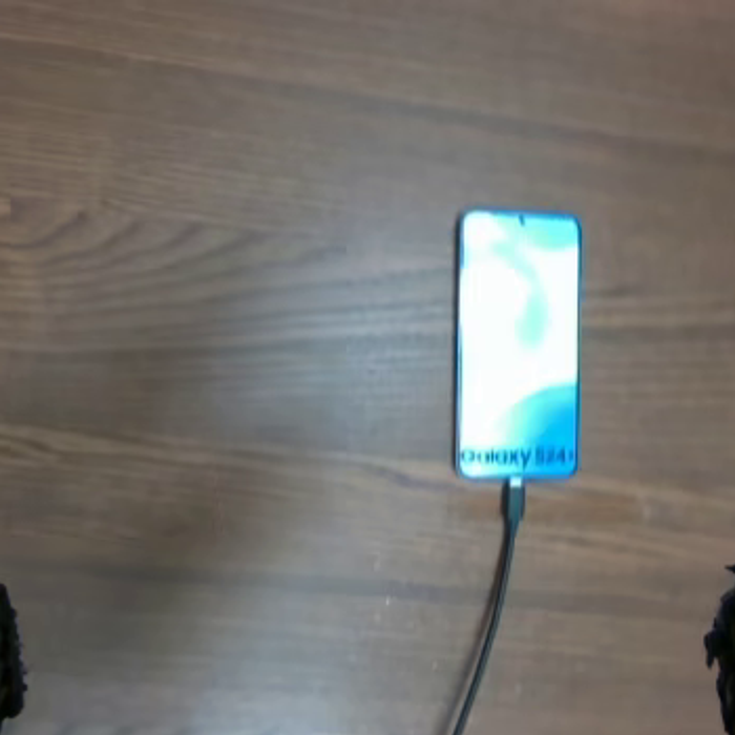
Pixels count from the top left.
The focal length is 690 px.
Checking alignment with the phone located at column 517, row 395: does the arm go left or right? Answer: right
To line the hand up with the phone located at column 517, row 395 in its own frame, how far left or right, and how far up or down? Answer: 10.0 cm right, 11.4 cm down
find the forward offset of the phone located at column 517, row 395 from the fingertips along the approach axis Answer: about 28.8 cm
